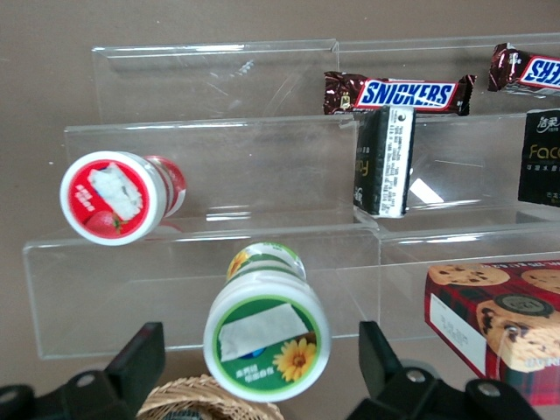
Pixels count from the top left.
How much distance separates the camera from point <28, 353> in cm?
37.5
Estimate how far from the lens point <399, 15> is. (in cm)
34.9
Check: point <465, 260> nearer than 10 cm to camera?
Nope.
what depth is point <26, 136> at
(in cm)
34.3
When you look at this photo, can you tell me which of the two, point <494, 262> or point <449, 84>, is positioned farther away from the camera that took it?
point <449, 84>
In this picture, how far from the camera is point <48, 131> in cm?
34.4
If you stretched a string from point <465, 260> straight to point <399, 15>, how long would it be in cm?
26.5
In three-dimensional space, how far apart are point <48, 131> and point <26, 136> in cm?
2.3
